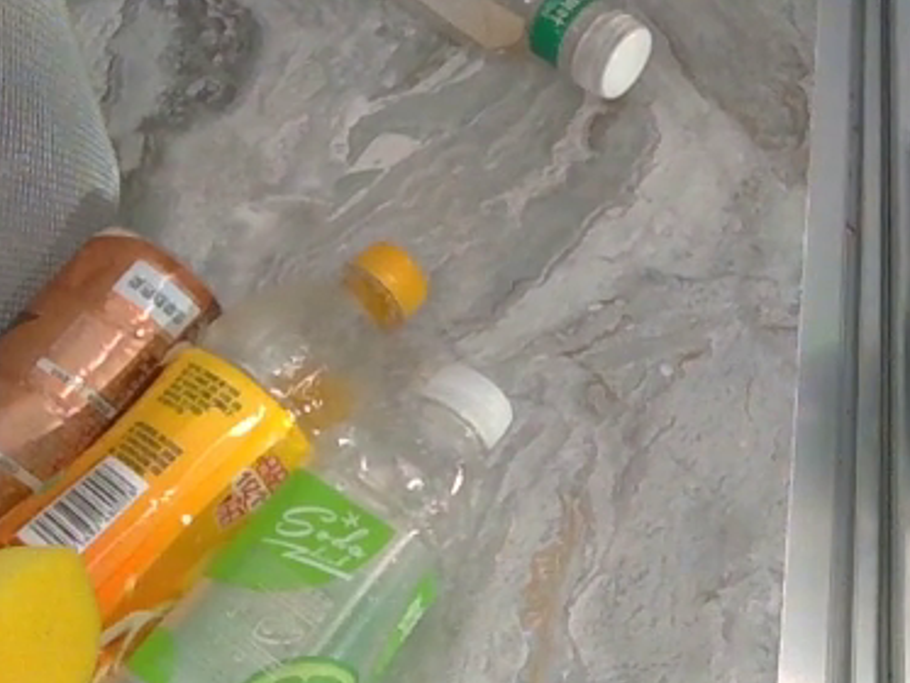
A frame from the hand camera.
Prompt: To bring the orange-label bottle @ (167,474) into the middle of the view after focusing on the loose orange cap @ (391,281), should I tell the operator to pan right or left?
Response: left

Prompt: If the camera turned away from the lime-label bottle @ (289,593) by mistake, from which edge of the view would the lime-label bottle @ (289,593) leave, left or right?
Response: left

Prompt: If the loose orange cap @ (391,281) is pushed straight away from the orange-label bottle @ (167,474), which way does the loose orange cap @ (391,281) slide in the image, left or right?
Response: right

